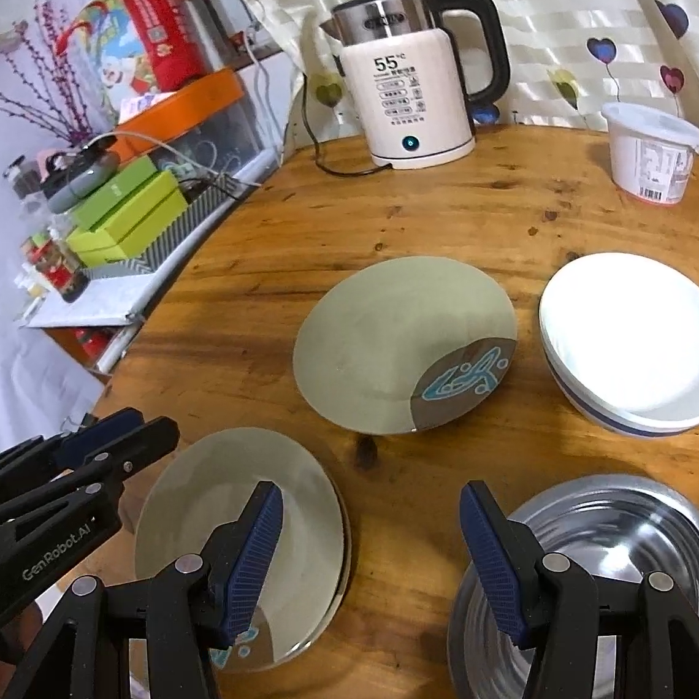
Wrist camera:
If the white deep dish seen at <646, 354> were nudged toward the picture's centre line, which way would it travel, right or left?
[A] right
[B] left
B
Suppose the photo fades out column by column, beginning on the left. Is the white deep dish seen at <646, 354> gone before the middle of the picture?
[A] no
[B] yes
A
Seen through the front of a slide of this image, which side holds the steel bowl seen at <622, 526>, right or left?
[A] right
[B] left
A
